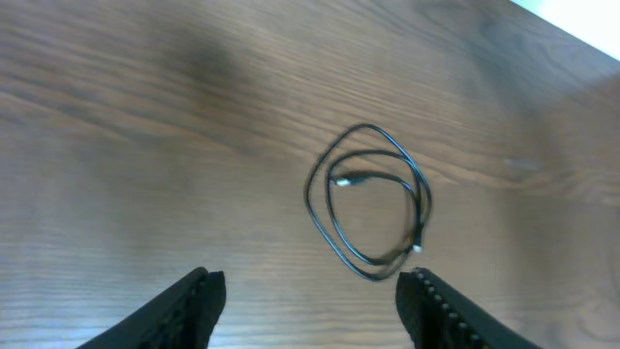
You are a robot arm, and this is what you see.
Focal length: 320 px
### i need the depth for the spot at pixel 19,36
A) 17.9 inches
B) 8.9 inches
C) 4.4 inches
B

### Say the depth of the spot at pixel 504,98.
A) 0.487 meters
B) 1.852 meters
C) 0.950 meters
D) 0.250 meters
A

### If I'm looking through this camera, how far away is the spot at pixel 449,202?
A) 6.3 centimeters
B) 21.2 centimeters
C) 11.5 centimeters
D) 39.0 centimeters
D

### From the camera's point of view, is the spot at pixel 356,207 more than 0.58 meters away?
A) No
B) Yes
A

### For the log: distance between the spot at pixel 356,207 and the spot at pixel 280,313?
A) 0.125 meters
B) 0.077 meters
A

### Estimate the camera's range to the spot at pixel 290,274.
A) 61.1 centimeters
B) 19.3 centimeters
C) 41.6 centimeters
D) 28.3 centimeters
D

